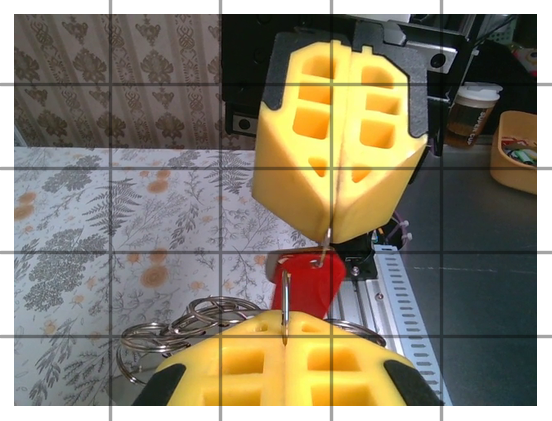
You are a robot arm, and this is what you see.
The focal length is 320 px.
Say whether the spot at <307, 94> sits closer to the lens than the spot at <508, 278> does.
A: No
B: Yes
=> B
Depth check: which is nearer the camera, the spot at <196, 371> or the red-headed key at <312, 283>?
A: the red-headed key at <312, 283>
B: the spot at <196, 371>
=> B
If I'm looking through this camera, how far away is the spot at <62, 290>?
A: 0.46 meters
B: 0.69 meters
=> A
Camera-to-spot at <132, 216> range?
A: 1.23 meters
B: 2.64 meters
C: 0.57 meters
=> C
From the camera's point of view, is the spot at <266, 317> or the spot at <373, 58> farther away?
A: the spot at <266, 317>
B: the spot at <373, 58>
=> B
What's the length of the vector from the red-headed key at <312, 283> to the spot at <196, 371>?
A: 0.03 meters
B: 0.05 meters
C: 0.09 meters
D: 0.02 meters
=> B
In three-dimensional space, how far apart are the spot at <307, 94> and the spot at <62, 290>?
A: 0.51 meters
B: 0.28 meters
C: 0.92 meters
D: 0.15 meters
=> A
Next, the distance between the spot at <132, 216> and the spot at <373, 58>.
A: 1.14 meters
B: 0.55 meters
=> B
